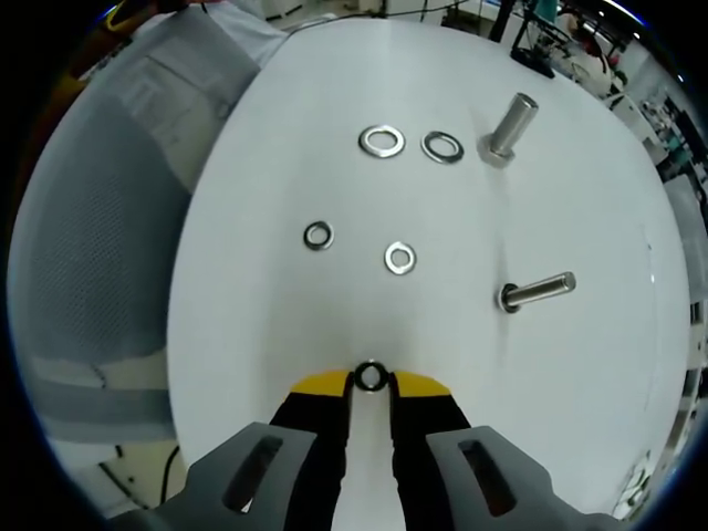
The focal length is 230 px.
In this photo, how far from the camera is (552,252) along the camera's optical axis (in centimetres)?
13.9

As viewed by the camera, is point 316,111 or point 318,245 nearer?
point 318,245

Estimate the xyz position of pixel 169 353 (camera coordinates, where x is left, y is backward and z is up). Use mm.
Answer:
(145, -124, -63)

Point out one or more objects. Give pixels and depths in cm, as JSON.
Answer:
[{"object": "small upright bolt", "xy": [539, 291], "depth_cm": 9.4}, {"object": "large washers", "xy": [383, 141], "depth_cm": 16.2}, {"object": "large upright bolt", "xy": [508, 127], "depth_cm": 12.3}, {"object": "loose small washers", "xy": [318, 235], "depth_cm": 14.3}, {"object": "small washer", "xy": [372, 377], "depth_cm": 12.3}]

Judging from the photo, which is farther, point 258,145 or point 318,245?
point 258,145

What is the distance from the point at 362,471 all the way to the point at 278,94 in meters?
0.334

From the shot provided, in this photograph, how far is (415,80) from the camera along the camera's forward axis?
0.188 m

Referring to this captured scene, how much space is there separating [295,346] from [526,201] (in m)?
0.199

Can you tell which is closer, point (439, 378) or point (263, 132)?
point (439, 378)

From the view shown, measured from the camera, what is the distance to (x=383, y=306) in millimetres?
132

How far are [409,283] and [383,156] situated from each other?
95mm

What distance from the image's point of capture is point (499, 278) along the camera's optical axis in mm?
135

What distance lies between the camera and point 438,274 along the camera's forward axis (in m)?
0.137

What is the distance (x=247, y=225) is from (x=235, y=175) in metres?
0.052

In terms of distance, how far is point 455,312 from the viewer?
0.131 meters

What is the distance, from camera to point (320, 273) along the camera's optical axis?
138 millimetres

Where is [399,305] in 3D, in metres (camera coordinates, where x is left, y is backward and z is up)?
(-0.022, -0.133, -0.021)

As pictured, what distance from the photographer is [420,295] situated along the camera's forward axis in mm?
134
